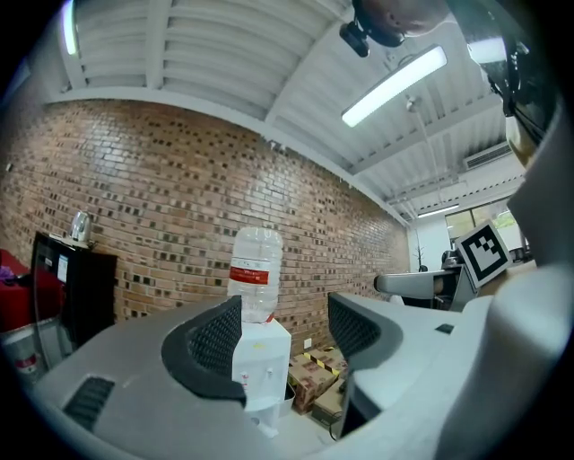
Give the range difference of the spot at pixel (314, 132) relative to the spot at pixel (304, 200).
About 25 cm
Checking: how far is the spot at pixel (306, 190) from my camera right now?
About 145 cm
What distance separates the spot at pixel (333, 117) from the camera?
About 138 cm
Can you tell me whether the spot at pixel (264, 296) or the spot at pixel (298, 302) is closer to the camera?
The spot at pixel (264, 296)
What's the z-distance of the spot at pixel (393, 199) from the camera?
About 270 cm
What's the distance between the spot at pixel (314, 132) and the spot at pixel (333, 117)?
About 34 cm
